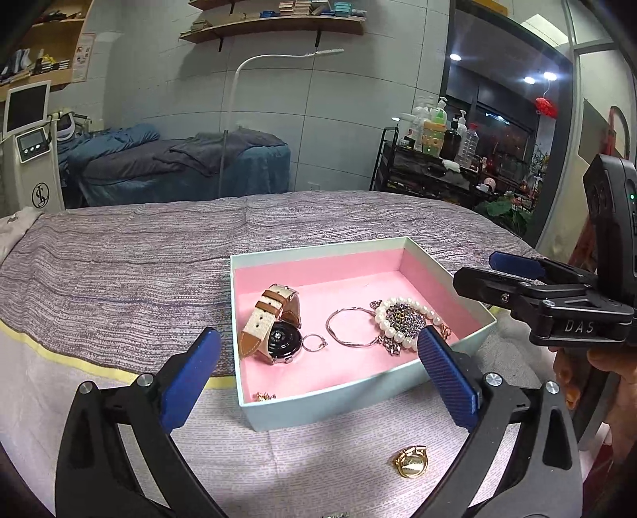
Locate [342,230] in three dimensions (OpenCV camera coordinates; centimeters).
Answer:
(3.7, -4.1, 36.7)

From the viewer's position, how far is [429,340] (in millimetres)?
98

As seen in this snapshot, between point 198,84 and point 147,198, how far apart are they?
1044 mm

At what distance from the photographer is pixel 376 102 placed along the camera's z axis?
1.138m

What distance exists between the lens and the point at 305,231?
36.4cm

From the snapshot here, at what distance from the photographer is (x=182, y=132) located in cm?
145.9

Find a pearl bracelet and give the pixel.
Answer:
[384,319]

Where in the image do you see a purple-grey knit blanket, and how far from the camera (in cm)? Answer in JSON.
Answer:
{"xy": [139, 255], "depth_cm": 27.6}

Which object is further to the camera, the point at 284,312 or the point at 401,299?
the point at 401,299

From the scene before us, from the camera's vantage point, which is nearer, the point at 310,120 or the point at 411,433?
the point at 411,433

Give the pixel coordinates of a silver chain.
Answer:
(406, 317)

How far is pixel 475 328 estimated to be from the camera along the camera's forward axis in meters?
0.179

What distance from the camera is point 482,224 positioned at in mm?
493

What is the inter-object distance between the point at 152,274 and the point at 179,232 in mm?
113

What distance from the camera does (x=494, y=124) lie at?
3.163m

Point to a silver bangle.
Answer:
(350, 329)

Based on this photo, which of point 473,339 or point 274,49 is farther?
point 274,49

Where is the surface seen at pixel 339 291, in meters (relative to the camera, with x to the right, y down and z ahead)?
(0.023, 0.036, 0.261)

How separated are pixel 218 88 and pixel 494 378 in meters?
1.832

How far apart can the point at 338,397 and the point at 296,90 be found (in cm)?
151.1

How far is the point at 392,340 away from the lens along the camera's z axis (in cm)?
20.2

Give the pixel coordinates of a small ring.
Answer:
(313, 343)
